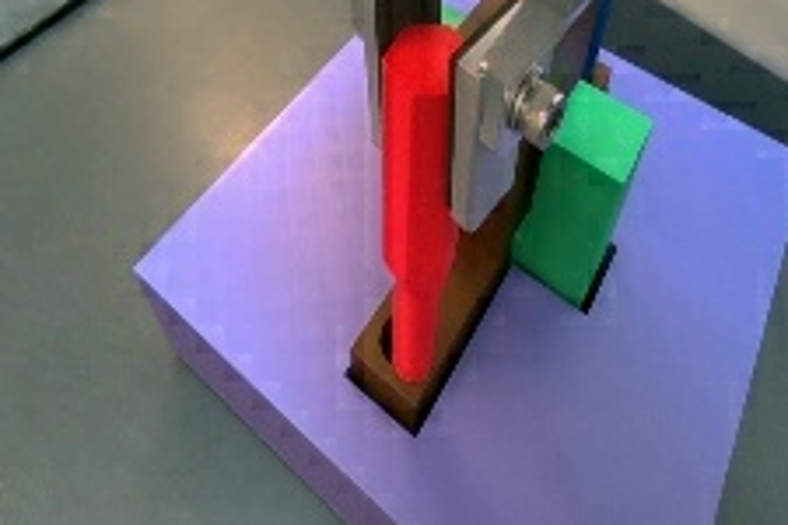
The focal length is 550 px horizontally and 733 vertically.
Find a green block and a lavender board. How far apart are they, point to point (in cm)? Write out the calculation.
Green block: at (586, 173), depth ≈ 19.3 cm
Lavender board: at (558, 502), depth ≈ 19.1 cm
Difference across the image ≈ 8.7 cm
Depth difference = 19.3 - 19.1 = 0.2 cm
Total distance = √(difference across the image² + depth difference²) = √(8.7² + 0.2²) = 8.7 cm
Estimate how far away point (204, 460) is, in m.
0.251
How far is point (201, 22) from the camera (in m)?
0.398
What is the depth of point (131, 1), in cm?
40.8
